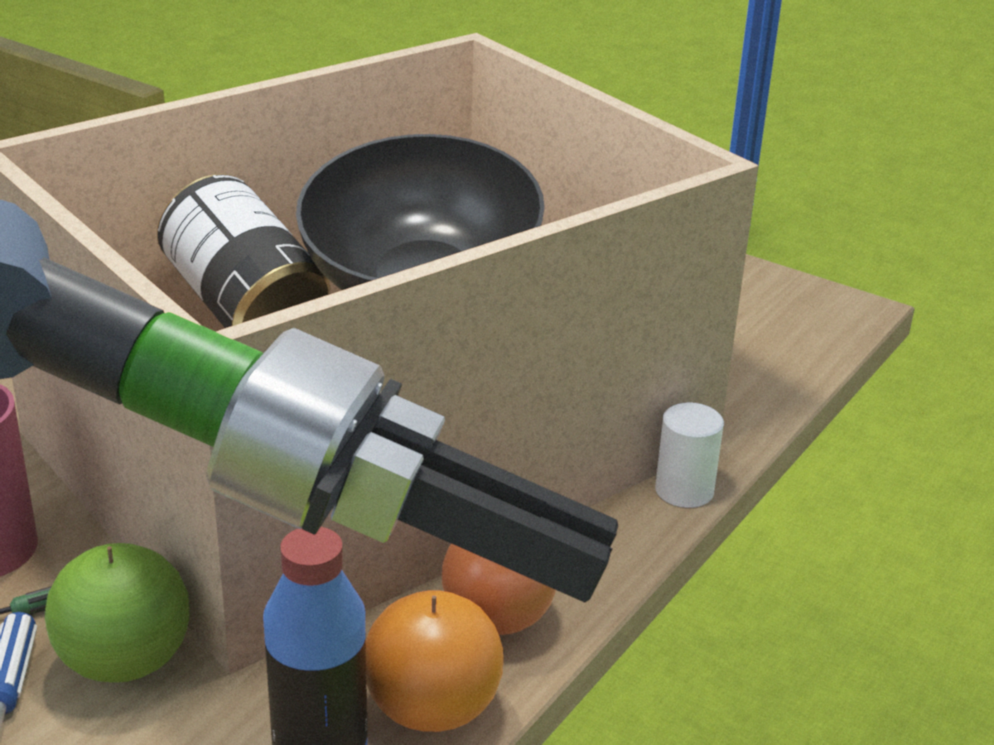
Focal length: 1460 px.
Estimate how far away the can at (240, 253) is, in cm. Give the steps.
Actual span ≈ 7.2 cm
Edge pixels: (194, 291), (280, 221)
Span in the image = sqrt((280 - 194)^2 + (291 - 221)^2) = 111 px
Depth = focal length * actual span / span in the image = 1460 * 7.2 / 111 = 94.7 cm
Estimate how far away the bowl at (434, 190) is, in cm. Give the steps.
Actual span ≈ 15.6 cm
Edge pixels: (301, 234), (520, 162)
Span in the image = sqrt((520 - 301)^2 + (234 - 162)^2) = 231 px
Depth = focal length * actual span / span in the image = 1460 * 15.6 / 231 = 98.6 cm
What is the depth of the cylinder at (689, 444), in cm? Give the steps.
Actual span ≈ 7.1 cm
Edge pixels: (682, 507), (695, 403)
Span in the image = sqrt((695 - 682)^2 + (507 - 403)^2) = 105 px
Depth = focal length * actual span / span in the image = 1460 * 7.1 / 105 = 98.7 cm
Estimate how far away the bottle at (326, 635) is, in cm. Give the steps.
Actual span ≈ 5.0 cm
Edge pixels: (264, 637), (365, 635)
Span in the image = sqrt((365 - 264)^2 + (637 - 635)^2) = 101 px
Depth = focal length * actual span / span in the image = 1460 * 5.0 / 101 = 72.3 cm
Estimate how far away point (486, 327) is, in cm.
84.9
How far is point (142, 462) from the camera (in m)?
0.850
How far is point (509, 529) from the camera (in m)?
0.559
